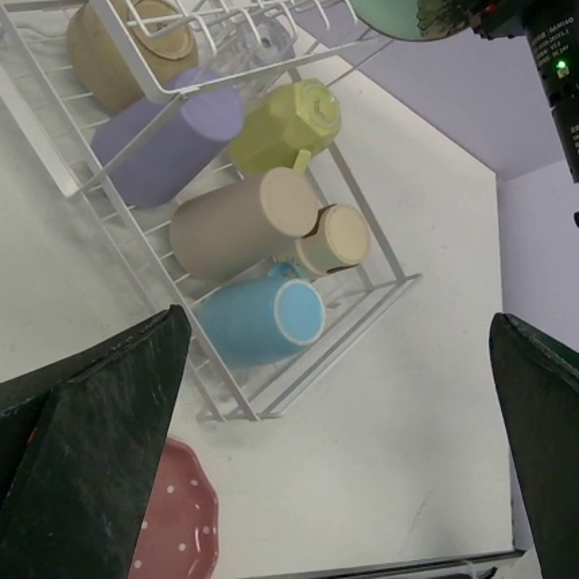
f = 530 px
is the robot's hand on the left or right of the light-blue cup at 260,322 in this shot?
Right.
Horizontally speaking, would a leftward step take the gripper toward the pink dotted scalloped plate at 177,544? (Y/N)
Y.
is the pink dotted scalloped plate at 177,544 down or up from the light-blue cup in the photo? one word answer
Down.
